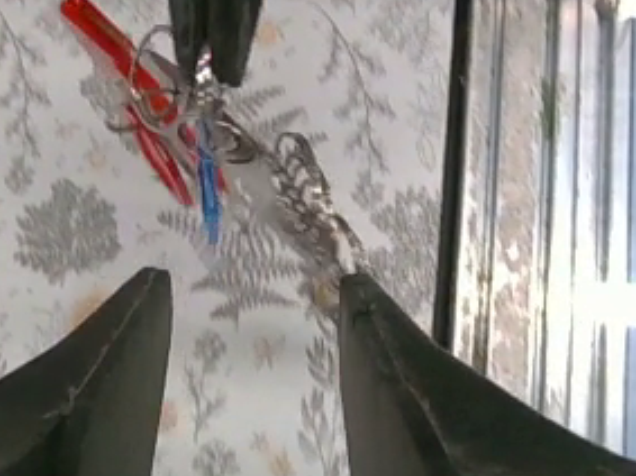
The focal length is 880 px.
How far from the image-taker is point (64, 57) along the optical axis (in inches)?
20.13

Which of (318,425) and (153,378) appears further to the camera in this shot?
(318,425)

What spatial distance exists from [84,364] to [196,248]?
1.285ft

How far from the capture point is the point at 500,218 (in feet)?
1.588

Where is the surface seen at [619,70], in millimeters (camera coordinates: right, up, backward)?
(168, 94, -493)

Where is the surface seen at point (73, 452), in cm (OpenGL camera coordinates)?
(-2.3, -2.0, -8.1)

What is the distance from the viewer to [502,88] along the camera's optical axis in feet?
1.626

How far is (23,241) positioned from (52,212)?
0.077 feet

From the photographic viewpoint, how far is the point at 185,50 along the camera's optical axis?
0.502ft

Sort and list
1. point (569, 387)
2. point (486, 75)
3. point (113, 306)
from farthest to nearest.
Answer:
point (486, 75), point (569, 387), point (113, 306)

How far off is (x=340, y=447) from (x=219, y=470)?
2.57 inches

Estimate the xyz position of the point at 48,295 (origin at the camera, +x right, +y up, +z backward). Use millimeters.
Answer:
(-153, -32, -489)

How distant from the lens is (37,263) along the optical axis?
19.37 inches

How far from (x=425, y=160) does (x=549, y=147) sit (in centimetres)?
6.8

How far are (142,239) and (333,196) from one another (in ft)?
0.362

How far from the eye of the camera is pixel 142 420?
122 mm

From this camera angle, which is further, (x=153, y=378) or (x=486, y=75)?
(x=486, y=75)

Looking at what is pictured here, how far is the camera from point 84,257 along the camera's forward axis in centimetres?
49.1

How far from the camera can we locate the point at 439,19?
50.4cm

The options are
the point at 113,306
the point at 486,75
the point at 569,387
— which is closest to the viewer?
the point at 113,306

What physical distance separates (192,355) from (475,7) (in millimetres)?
255

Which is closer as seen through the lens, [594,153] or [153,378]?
[153,378]

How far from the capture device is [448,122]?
1.633 feet
